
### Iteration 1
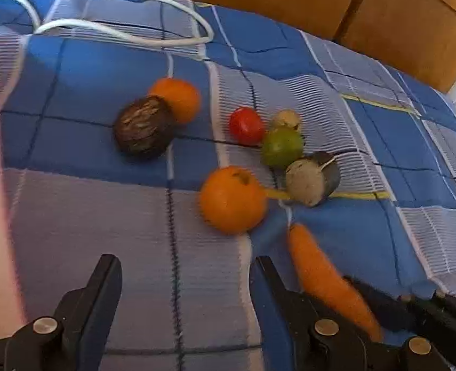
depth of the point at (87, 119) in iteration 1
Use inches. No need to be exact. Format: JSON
{"value_in": 8}

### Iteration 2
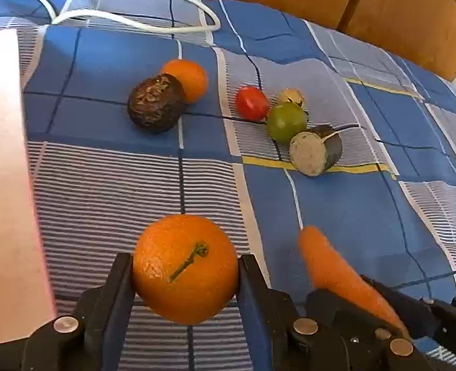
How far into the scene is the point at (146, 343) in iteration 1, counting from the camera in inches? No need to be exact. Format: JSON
{"value_in": 5}
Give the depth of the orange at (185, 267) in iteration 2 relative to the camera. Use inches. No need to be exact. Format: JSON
{"value_in": 4}

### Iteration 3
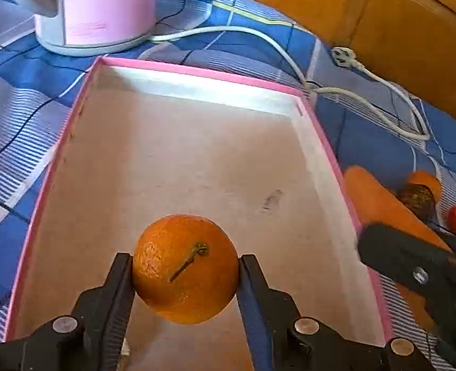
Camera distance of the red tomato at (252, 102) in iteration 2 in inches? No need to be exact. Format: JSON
{"value_in": 10}

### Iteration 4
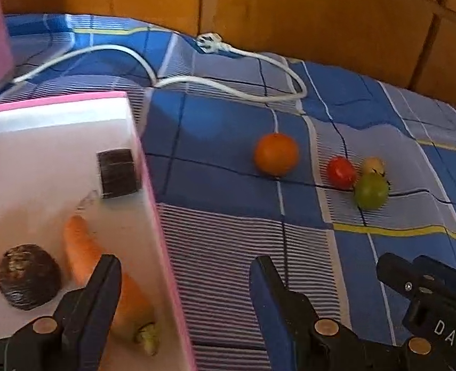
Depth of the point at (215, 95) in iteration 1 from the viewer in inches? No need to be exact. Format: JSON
{"value_in": 11}
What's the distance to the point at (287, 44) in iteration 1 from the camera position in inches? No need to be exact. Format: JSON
{"value_in": 15}
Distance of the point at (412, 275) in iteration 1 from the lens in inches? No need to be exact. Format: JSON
{"value_in": 9}
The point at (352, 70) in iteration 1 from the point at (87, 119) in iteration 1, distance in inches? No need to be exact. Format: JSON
{"value_in": 14}
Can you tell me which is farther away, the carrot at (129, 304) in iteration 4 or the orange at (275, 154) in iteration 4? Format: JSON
{"value": "orange"}
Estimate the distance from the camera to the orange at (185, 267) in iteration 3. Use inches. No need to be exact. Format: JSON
{"value_in": 4}
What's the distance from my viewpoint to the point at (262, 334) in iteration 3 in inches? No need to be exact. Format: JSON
{"value_in": 3}
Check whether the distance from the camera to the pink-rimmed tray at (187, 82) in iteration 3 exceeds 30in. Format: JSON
{"value": false}
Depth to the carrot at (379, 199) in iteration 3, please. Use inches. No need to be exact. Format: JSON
{"value_in": 5}
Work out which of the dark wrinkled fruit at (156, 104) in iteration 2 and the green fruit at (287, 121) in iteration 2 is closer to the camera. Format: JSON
{"value": "dark wrinkled fruit"}
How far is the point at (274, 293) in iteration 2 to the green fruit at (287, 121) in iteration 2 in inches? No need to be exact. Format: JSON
{"value_in": 7}
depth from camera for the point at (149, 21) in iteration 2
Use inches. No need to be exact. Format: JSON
{"value_in": 12}
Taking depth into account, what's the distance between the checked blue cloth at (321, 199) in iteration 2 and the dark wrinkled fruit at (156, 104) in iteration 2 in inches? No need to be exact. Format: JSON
{"value_in": 5}
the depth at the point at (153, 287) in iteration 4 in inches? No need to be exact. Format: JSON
{"value_in": 7}
